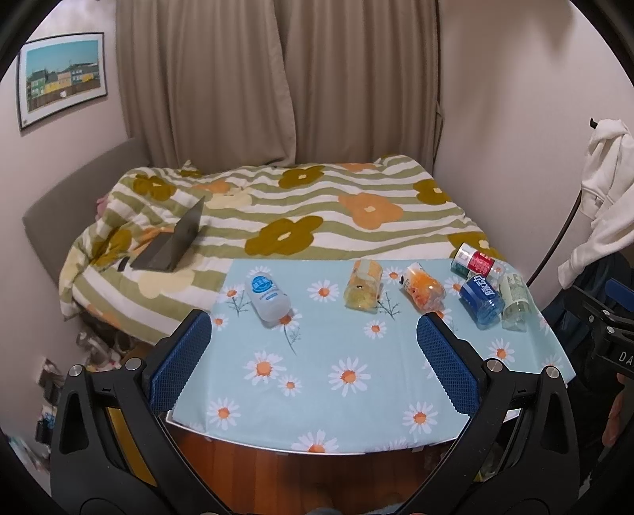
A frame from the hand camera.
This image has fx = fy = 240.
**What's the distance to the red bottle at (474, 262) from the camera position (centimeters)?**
44.6

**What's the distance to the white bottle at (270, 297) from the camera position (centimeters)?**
39.3

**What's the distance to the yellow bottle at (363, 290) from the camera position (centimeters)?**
40.5

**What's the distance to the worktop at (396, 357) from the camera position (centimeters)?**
35.2

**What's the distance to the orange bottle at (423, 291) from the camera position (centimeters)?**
40.1

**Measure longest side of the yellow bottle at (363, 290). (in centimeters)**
9.6

